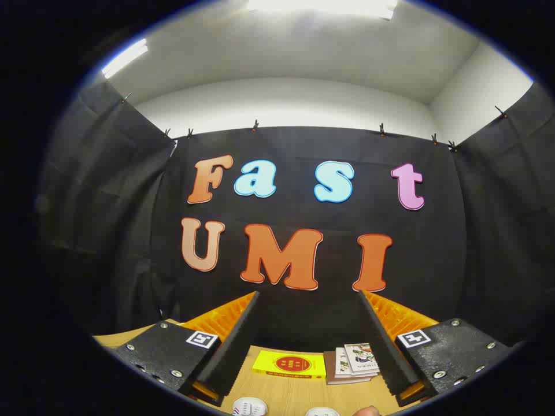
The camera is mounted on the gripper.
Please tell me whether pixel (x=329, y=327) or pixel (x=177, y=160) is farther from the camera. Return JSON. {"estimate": "pixel (x=177, y=160)"}
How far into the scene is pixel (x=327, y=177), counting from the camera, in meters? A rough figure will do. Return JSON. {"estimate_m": 0.88}
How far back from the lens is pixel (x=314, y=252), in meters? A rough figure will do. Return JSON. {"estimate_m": 0.78}
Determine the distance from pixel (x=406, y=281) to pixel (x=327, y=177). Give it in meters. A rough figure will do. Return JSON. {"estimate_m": 0.67}
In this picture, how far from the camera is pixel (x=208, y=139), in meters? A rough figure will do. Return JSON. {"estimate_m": 1.26}
